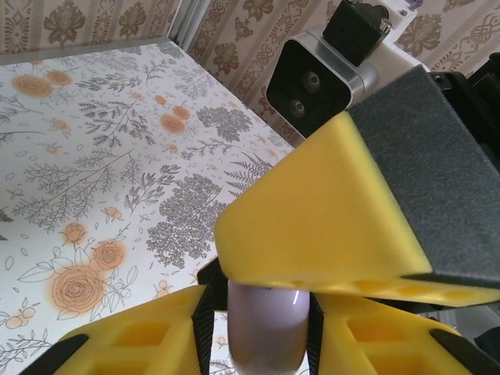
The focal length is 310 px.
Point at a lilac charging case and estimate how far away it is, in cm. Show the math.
Location: (266, 329)
Edge pixels: (227, 327), (306, 332)
Apparent size = sqrt((306 - 227)**2 + (332 - 327)**2) = 79 px
Real size ~ 2.1 cm
Distance = focal length * real size / apparent size = 310 * 2.1 / 79 = 8.2 cm
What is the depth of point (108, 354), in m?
0.06
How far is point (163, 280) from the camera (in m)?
0.32
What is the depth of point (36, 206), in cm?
29.2
